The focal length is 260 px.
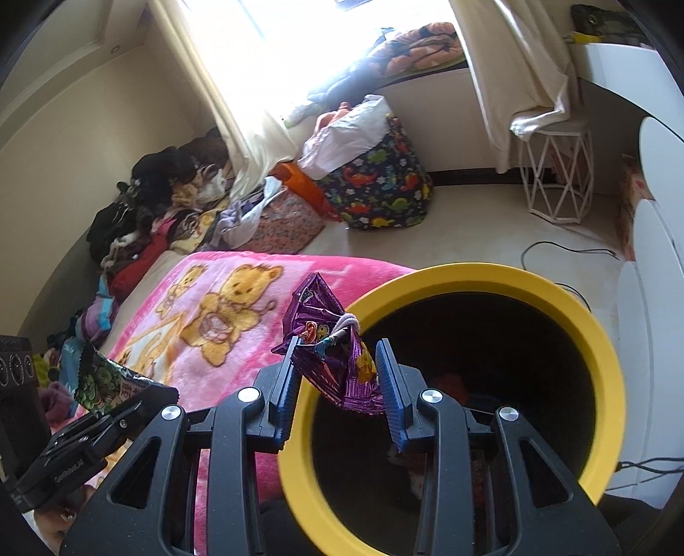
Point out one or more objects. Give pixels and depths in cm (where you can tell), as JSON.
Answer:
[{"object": "yellow bin", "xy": [599, 364]}, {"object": "purple wrapper", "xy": [338, 359], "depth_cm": 11.6}, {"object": "blanket", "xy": [214, 321], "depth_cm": 42.8}, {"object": "green packet", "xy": [103, 385]}]

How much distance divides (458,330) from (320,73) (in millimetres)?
1674

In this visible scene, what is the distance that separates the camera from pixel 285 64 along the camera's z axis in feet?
4.48

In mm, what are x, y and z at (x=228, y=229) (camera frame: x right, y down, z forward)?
(-624, -284, 1363)

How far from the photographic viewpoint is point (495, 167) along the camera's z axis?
107.7 cm

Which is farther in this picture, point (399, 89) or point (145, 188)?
point (145, 188)

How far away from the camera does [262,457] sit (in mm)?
219

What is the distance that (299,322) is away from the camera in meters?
0.13

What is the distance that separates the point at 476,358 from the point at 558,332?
115 mm

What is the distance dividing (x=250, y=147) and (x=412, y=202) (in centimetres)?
114.4

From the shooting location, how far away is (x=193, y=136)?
2043 millimetres

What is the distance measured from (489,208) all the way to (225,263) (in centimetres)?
112.6

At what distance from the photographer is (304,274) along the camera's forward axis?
0.40 meters

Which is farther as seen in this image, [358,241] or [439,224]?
[358,241]

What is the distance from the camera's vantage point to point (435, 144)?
1.18 meters

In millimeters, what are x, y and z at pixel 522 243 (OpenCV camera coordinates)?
(714, -145, 841)

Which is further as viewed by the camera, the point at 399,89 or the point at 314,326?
the point at 399,89

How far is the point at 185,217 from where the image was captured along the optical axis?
1544 mm
